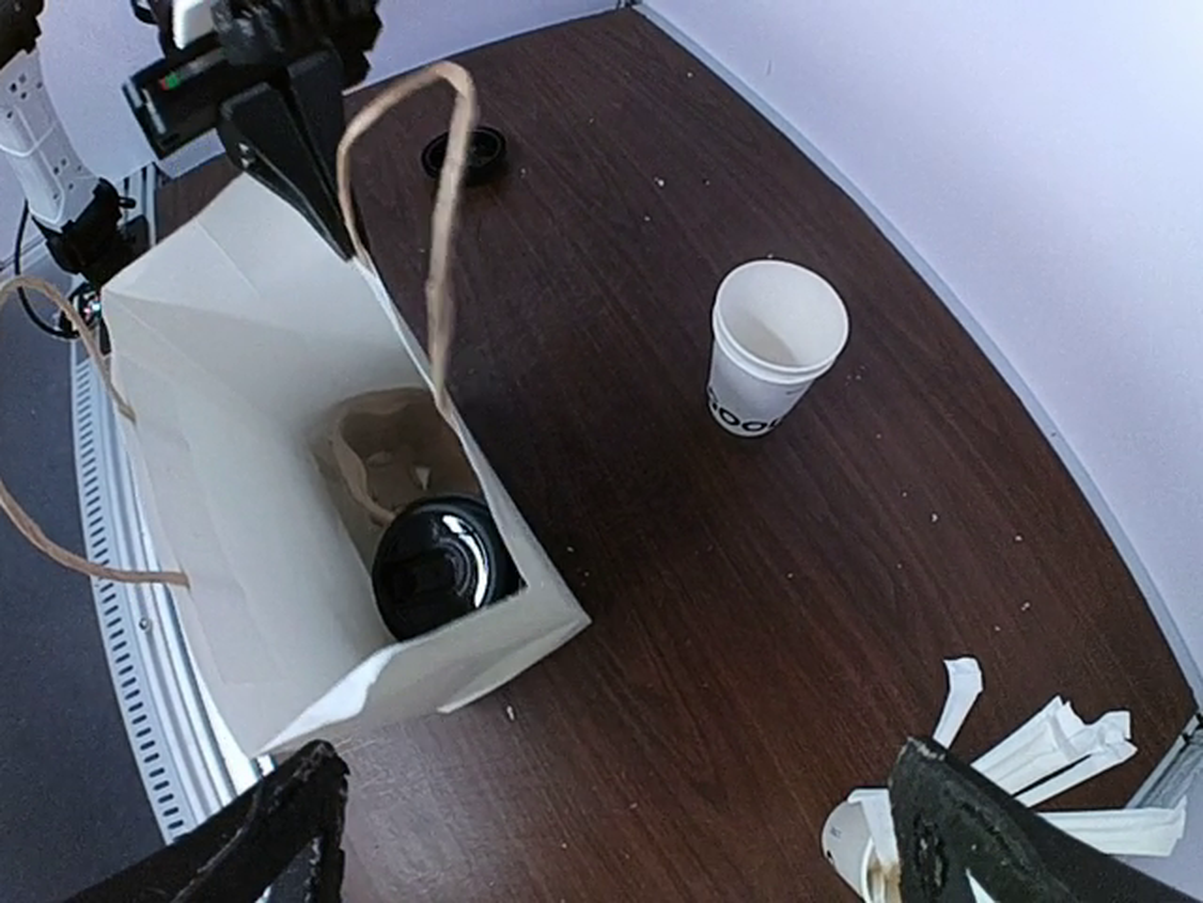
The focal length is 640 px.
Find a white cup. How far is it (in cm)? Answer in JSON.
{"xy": [779, 320], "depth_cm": 41.7}
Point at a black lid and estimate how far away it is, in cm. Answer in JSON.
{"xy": [440, 565], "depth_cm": 31.0}
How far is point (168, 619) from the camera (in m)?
0.421
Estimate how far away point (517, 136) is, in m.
0.639
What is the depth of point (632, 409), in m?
0.505
